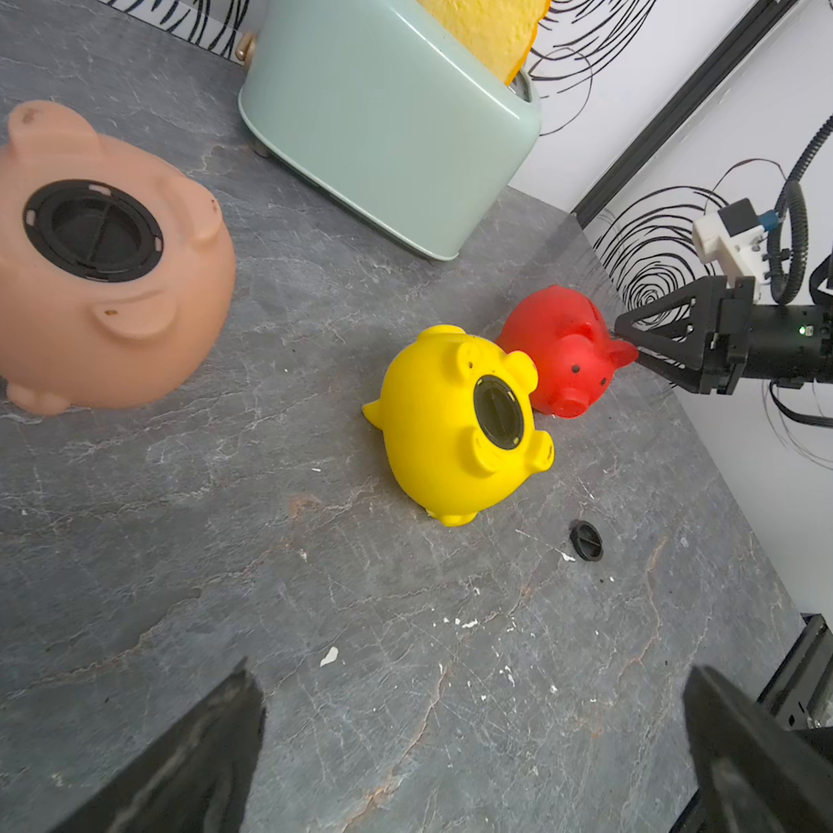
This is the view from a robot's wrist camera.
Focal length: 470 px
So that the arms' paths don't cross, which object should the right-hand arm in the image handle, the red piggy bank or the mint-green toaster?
the red piggy bank
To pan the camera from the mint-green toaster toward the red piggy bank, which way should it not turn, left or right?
left
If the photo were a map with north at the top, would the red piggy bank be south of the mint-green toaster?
yes
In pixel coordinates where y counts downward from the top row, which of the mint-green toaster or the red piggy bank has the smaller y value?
the mint-green toaster
